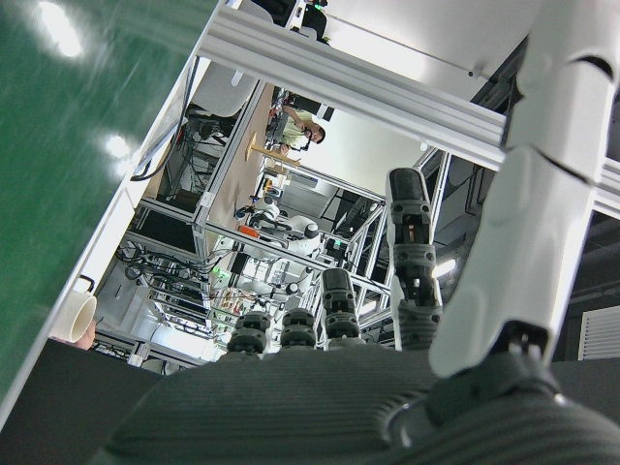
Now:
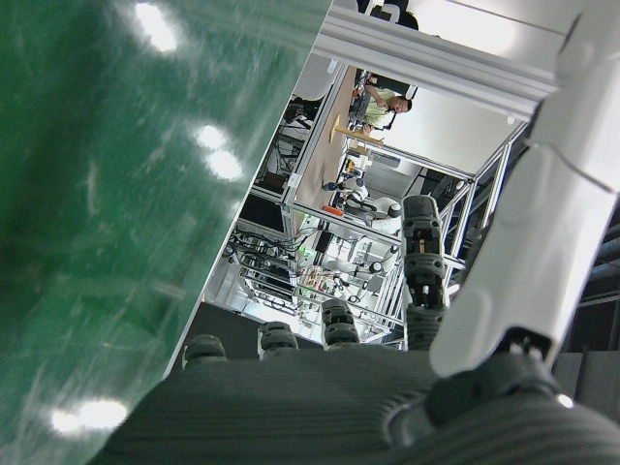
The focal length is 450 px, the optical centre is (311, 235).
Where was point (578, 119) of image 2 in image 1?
moved
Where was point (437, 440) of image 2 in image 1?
on the gripper
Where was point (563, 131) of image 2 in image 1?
moved
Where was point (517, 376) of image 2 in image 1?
on the gripper
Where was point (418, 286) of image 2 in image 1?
moved
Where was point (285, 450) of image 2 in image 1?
on the gripper
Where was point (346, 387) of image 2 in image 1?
on the gripper
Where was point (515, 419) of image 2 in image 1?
on the gripper
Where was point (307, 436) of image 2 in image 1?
on the gripper
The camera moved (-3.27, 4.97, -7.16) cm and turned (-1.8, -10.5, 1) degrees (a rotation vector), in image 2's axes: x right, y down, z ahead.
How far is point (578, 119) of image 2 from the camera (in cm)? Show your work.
In image 1: it moved, so can't triangulate
Depth ≈ 7.2 cm
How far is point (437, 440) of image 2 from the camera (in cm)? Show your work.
In image 1: it moves with the camera, so can't triangulate
Depth ≈ 7.1 cm
